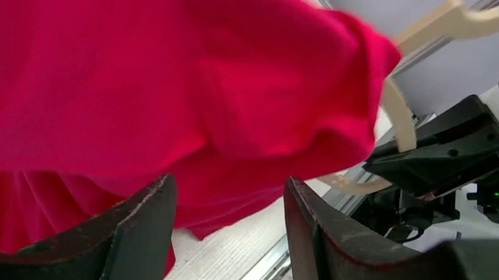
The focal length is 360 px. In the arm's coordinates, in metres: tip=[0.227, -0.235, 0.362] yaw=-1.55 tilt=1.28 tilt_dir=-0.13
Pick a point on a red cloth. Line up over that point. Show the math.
Red cloth: pixel (197, 83)
Going straight down, the gripper lands at: (115, 244)
Gap right in the picture ≈ -0.007 m, after correcting for the viewing angle (in raw pixels, the point is right of the landing spot)
Gap up in the picture ≈ 0.061 m
Picture right, in the arm's axes = (cos(yaw), sin(yaw)) = (cos(-1.55), sin(-1.55)) = (0.021, -1.000)
Picture up, in the arm's axes = (-sin(yaw), cos(yaw)) = (1.000, 0.021)
Move = gap right × picture right + gap up × picture up = -0.007 × (0.021, -1.000) + 0.061 × (1.000, 0.021) = (0.061, 0.008) m
Goal = tip + move = (0.227, -0.235) + (0.061, 0.008) = (0.288, -0.227) m
Length of the move = √(0.061² + 0.008²) = 0.062 m
Already lined up (within 0.02 m)? 0.062 ≥ 0.02, so no
